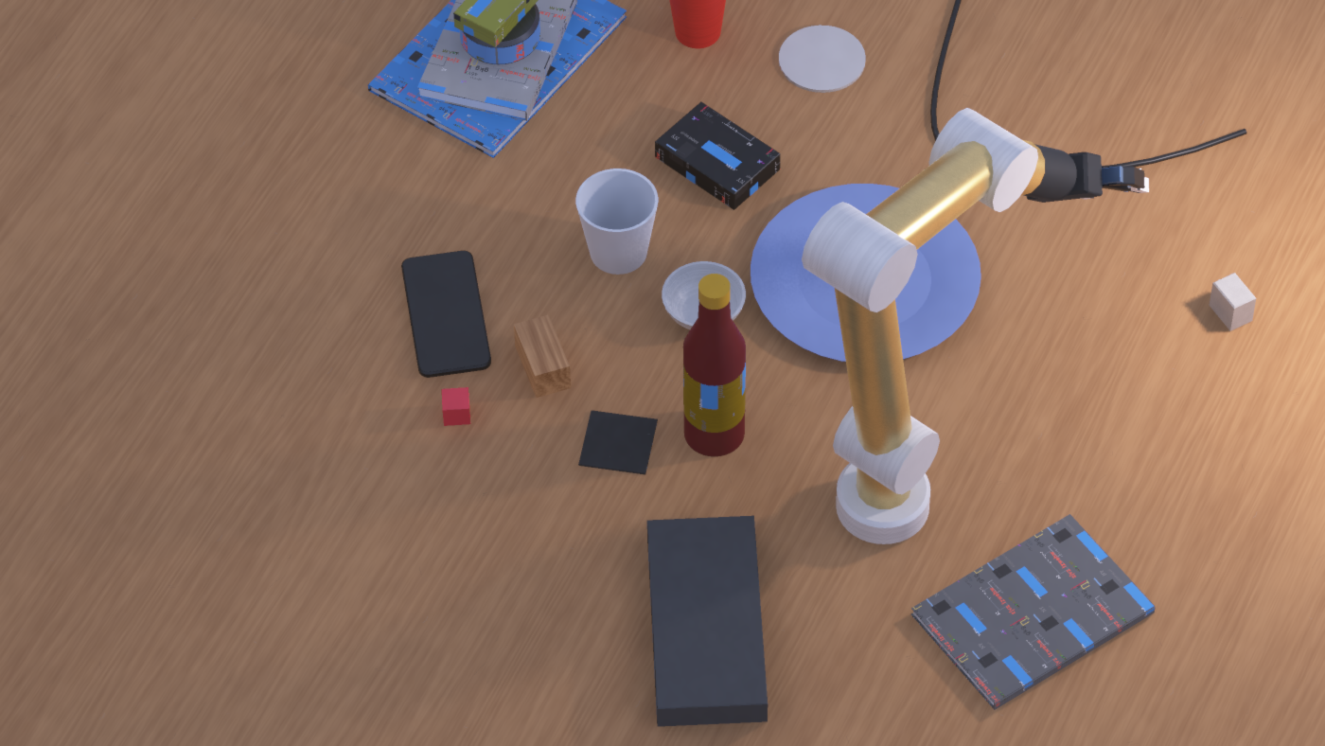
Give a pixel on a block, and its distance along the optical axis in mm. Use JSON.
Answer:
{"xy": [1232, 301], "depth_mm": 3937}

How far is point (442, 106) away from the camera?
414.2 cm

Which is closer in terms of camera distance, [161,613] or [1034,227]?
[161,613]

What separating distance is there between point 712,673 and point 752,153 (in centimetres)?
64.1

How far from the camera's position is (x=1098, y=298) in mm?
3991

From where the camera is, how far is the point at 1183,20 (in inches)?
166.09

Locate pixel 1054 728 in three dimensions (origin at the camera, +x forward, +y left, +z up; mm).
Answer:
(3683, -365, -331)

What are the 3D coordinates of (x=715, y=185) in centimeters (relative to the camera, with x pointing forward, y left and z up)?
(405.8, -5.5, 19.3)

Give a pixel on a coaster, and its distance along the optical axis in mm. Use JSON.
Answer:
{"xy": [821, 59], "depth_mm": 4185}

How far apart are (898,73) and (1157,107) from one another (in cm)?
27.4

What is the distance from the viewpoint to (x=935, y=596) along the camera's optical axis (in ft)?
12.337

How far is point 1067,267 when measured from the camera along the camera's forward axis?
4.016 meters

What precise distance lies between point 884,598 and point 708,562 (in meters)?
0.172

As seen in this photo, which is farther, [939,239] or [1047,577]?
[939,239]

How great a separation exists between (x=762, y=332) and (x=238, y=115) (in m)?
0.620

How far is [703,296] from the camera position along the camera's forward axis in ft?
12.159

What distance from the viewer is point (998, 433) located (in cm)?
389.0

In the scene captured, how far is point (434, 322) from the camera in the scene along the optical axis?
3971 millimetres
